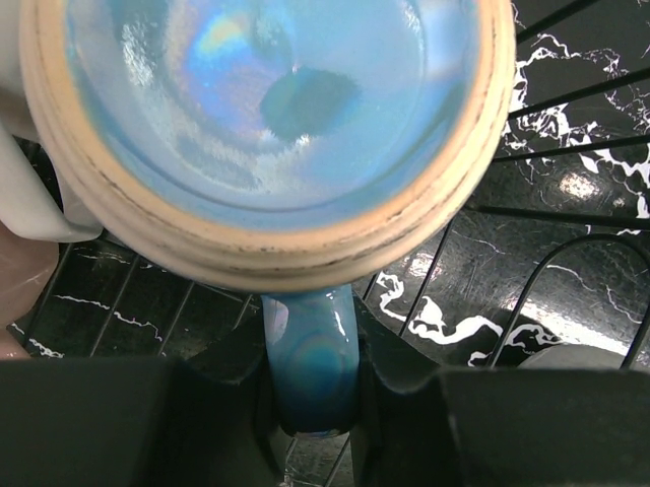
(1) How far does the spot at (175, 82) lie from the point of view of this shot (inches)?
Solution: 3 inches
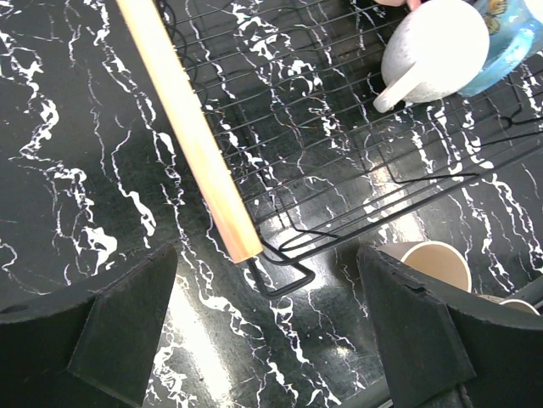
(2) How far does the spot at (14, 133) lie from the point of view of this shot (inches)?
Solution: 14 inches
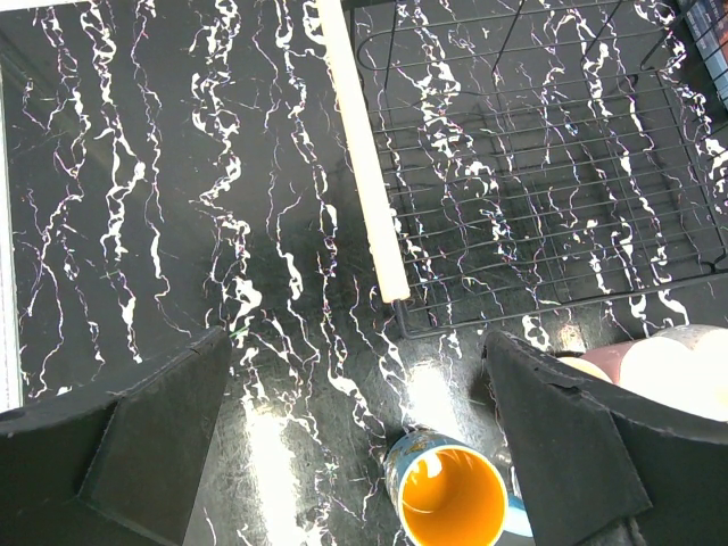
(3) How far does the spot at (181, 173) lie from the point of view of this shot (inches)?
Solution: 20 inches
